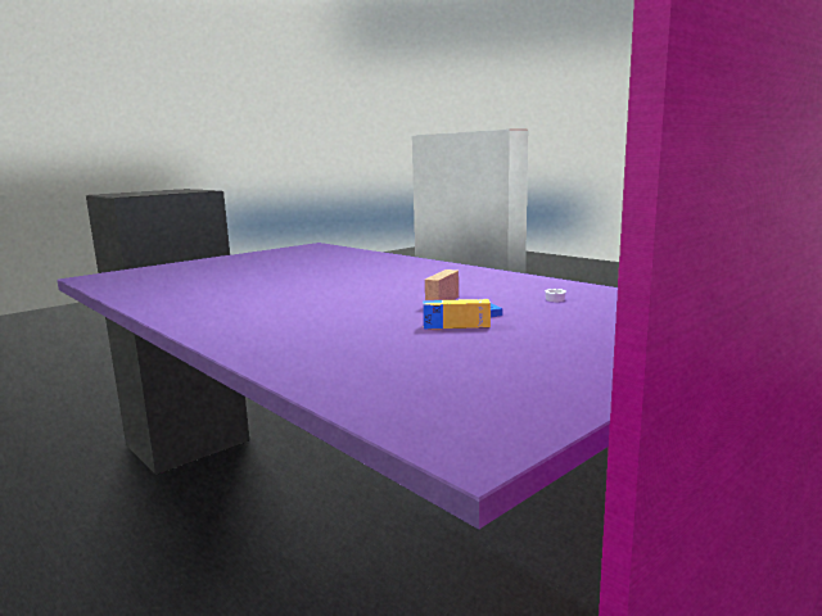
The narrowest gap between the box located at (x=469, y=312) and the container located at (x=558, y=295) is 18.9 centimeters.
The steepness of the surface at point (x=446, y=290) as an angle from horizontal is 90°.
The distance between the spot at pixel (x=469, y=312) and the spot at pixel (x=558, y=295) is 23.7 centimeters.
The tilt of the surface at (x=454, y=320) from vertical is 0°.
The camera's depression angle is 14°.
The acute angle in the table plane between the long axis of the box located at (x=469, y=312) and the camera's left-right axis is 1°.
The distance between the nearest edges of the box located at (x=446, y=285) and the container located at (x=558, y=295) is 16.4 centimeters.
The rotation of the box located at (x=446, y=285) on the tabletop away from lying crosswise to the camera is 64°.
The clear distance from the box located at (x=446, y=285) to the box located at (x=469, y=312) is 10.0 centimeters.
